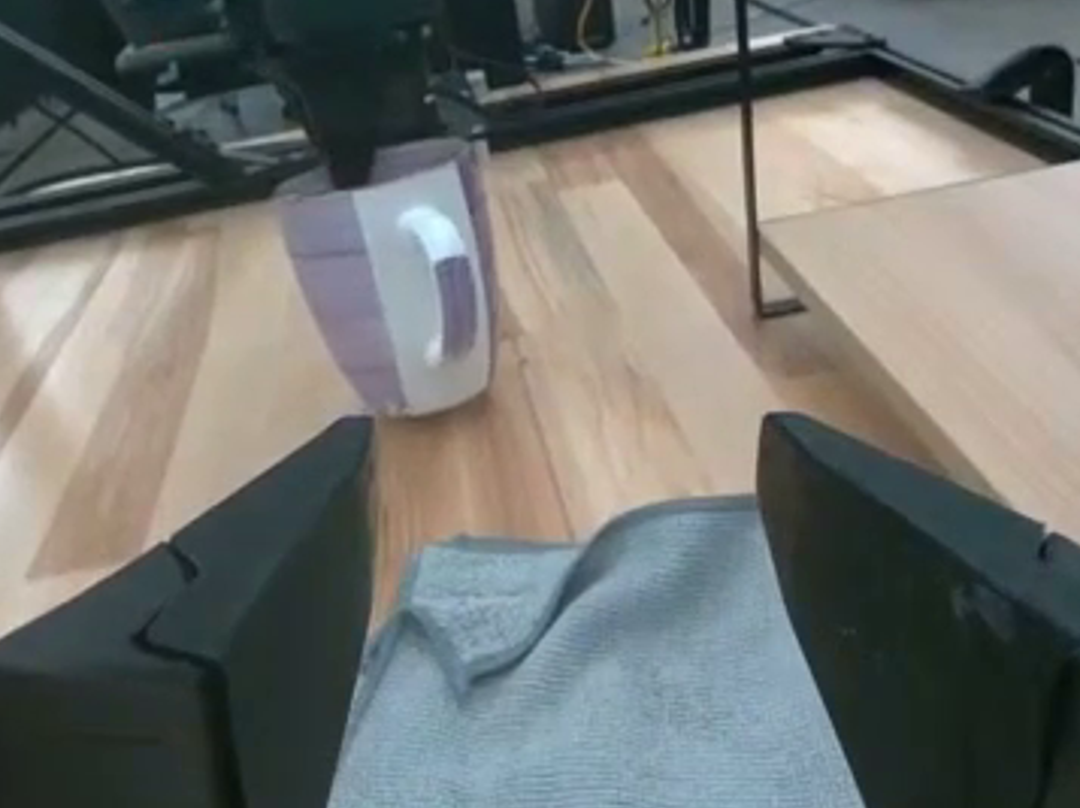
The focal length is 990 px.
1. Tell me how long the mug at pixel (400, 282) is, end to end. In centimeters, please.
10.9 centimeters
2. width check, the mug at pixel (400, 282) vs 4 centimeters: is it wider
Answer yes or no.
Yes
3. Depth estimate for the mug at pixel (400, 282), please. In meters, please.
0.383 meters
